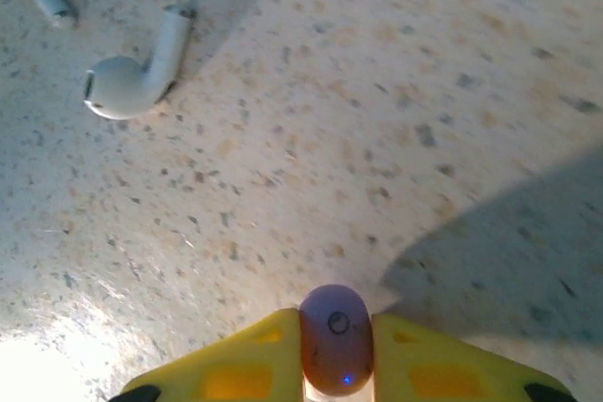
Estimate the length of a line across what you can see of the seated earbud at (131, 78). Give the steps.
Actual size ≈ 2.9 cm
Edge pixels: (93, 109), (188, 34)
Size in the image = sqrt((188 - 93)^2 + (109 - 34)^2) = 121 px
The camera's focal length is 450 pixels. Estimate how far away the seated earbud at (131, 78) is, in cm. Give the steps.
Distance from the camera = focal length * actual size / size in the image = 450 * 2.9 / 121 = 10.8 cm
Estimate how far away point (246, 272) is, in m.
0.113
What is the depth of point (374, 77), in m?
0.092
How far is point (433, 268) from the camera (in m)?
0.092
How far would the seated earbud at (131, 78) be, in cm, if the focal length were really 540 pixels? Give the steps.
Distance from the camera = focal length * actual size / size in the image = 540 * 2.9 / 121 = 12.9 cm
